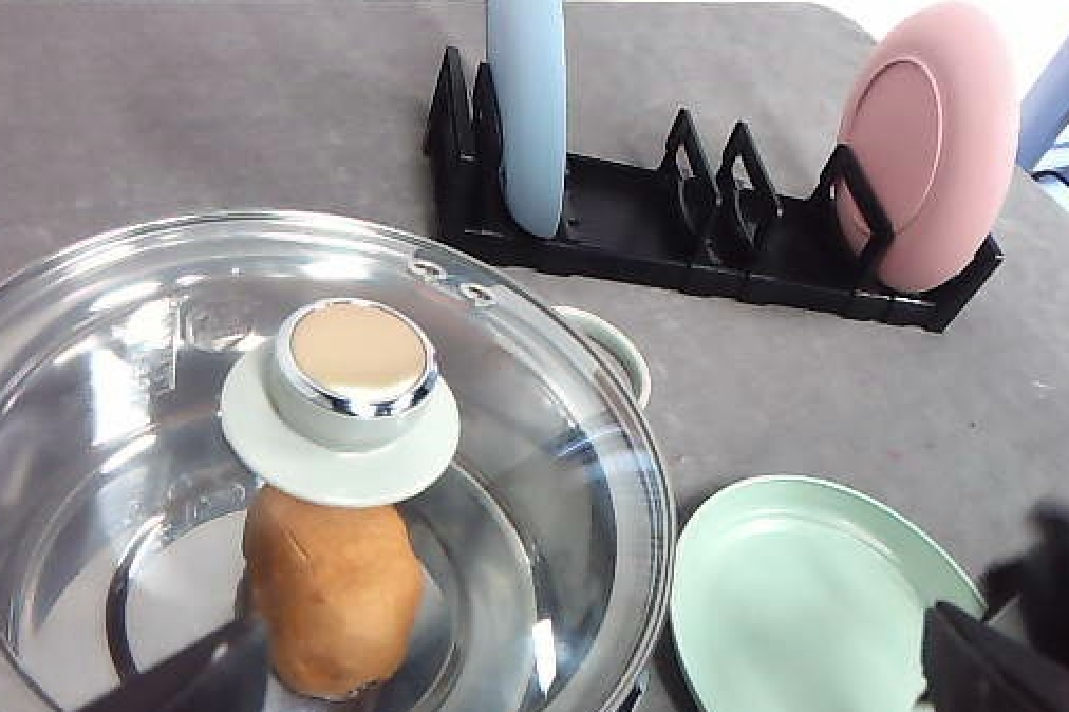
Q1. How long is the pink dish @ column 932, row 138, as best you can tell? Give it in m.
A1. about 0.173 m

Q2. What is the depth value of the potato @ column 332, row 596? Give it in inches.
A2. about 13.1 in

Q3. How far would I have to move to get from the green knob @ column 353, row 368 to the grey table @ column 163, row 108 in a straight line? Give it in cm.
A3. about 44.9 cm

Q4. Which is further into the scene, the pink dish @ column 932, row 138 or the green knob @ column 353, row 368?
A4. the pink dish

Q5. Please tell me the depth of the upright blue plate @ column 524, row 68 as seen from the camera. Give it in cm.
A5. about 51.3 cm

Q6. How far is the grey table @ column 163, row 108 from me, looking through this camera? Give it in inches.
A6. about 24.7 in

